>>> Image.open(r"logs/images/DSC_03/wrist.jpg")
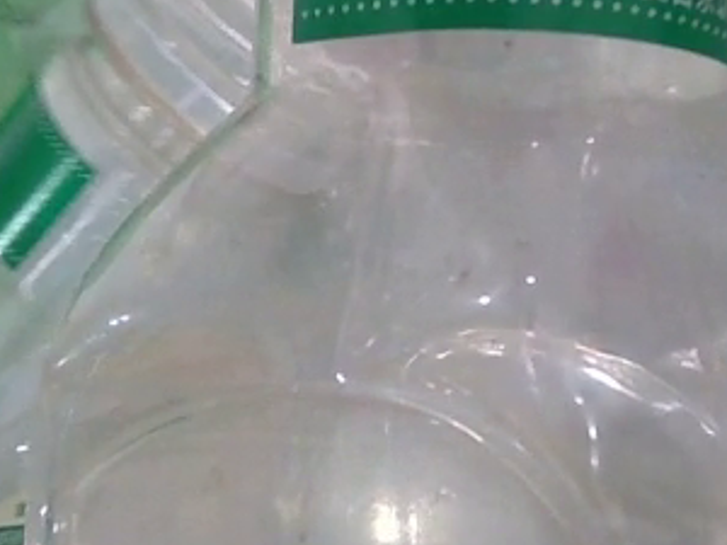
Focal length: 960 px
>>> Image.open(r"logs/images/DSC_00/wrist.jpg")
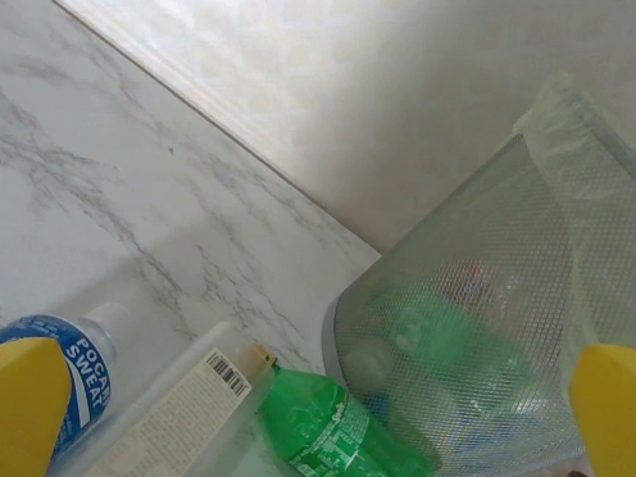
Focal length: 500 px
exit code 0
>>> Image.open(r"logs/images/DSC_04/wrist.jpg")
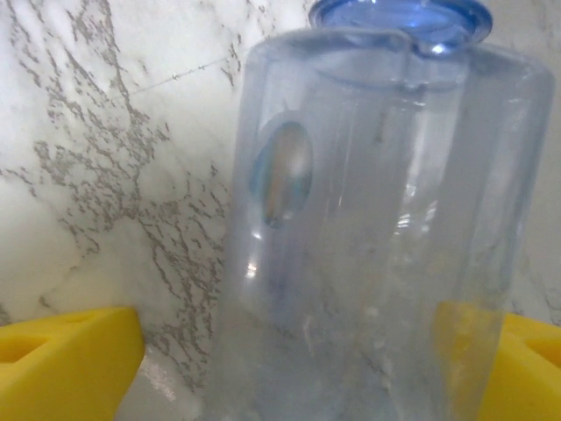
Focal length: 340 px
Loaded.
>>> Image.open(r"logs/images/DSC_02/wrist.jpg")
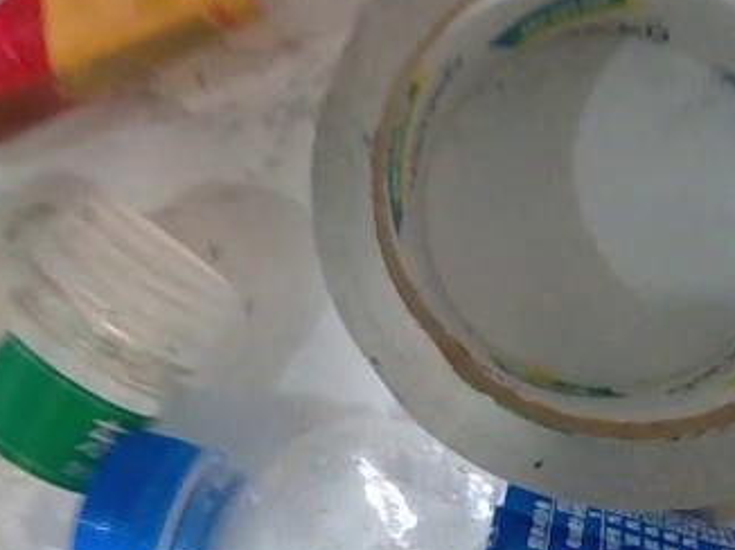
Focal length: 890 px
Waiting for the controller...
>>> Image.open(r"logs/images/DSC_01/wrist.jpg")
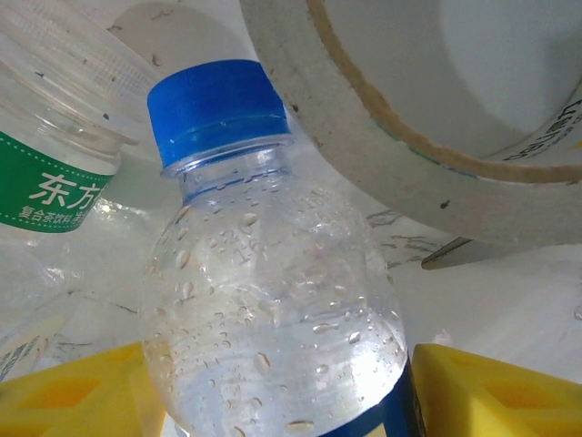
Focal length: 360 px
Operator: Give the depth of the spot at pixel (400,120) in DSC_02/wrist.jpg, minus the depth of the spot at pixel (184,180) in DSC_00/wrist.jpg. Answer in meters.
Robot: -0.31
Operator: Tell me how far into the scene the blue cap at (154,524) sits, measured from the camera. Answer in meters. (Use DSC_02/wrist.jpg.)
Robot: 0.16
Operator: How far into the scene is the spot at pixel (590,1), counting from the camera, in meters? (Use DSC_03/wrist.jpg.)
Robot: 0.07
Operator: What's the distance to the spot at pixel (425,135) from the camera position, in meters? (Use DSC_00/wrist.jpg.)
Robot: 0.55
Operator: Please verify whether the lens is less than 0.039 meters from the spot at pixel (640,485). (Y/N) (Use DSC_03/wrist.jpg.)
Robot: N
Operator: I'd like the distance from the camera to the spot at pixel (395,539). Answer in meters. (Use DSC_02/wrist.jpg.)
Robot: 0.19
